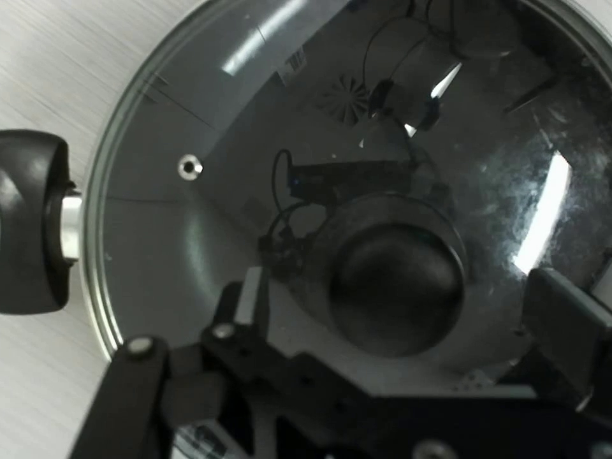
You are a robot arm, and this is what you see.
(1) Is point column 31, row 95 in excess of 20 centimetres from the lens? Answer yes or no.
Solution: Yes
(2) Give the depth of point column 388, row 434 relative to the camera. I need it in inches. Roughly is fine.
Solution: I'd estimate 3 inches.
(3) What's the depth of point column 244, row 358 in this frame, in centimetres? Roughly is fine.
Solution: 11 centimetres, roughly.
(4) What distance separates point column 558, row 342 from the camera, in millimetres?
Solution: 140 millimetres from the camera.
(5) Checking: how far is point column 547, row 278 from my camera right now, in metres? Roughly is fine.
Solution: That's 0.15 metres.
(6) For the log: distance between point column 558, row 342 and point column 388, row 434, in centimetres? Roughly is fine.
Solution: About 9 centimetres apart.
